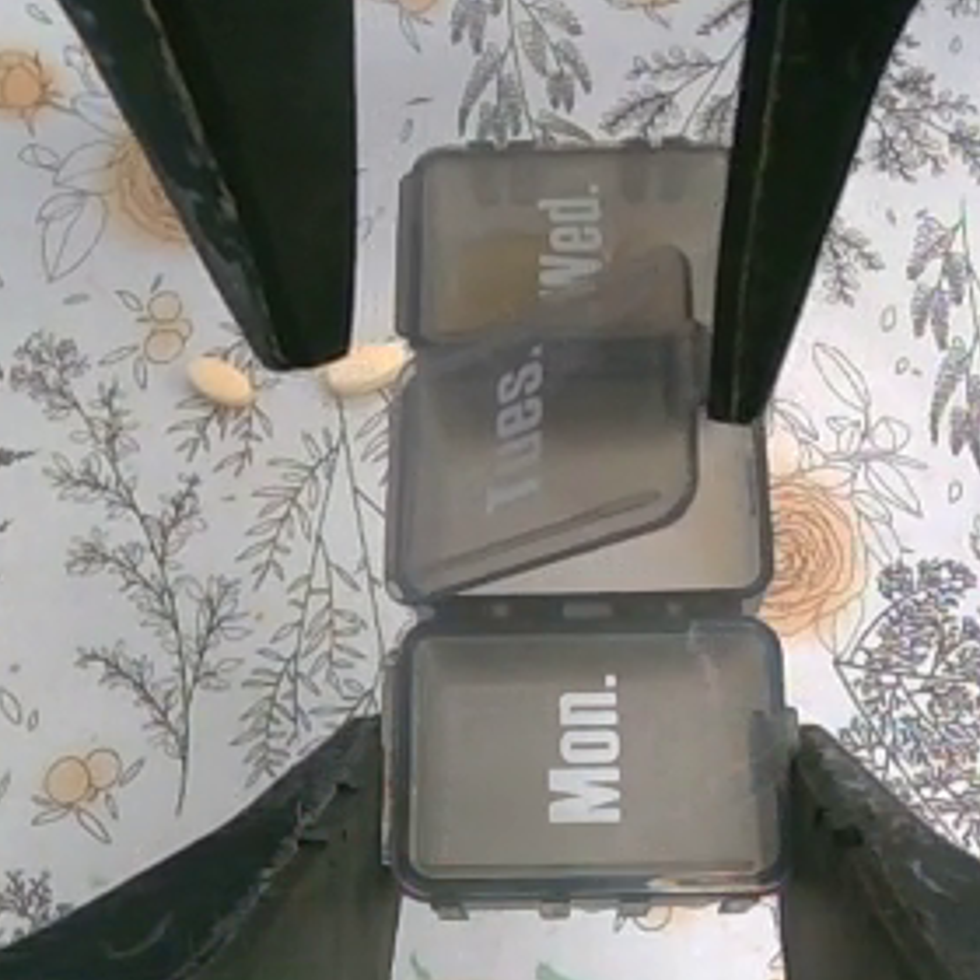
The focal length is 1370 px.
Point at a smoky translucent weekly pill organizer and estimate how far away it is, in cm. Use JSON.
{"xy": [586, 726], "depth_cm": 13.2}
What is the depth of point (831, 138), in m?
0.092
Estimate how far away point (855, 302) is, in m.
0.340
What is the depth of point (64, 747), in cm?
29.6
